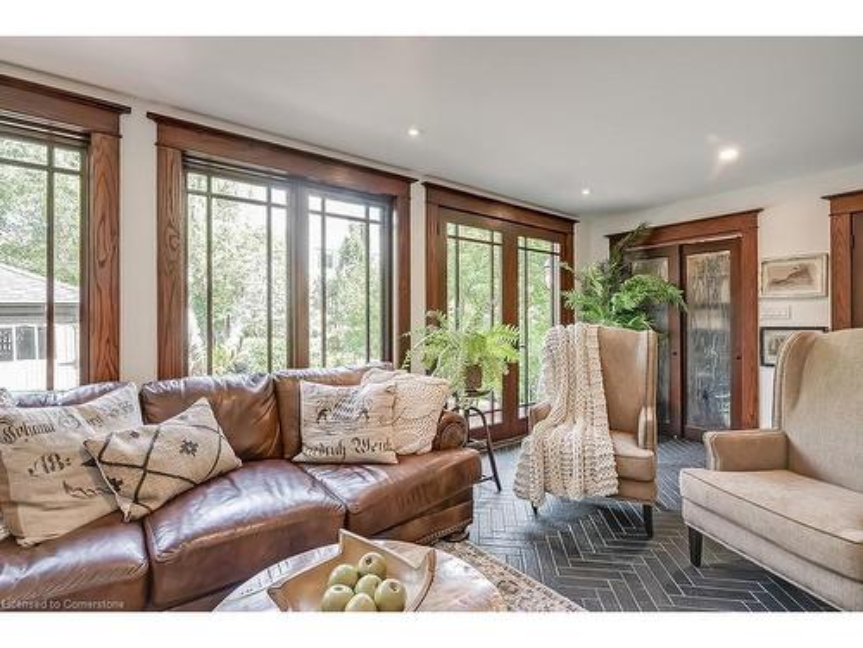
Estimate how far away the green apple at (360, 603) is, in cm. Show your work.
Edges: (344, 608), (377, 608)
Real span ~ 7.2 cm
Span in pixels = 377 - 344 = 33 px
Focal length ~ 460 px
Depth = focal length * real span / span in pixels = 460 * 7.2 / 33 = 100.4 cm
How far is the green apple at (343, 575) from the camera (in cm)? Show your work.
Edges: (328, 576), (359, 576)
Real span ~ 7.6 cm
Span in pixels = 359 - 328 = 31 px
Depth = focal length * real span / span in pixels = 460 * 7.6 / 31 = 112.8 cm
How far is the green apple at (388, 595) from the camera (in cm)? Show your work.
Edges: (390, 578), (390, 611)
Real span ~ 7.6 cm
Span in pixels = 611 - 578 = 33 px
Depth = focal length * real span / span in pixels = 460 * 7.6 / 33 = 105.9 cm
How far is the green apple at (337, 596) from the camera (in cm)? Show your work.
Edges: (322, 595), (353, 595)
Real span ~ 6.9 cm
Span in pixels = 353 - 322 = 31 px
Depth = focal length * real span / span in pixels = 460 * 6.9 / 31 = 102.4 cm
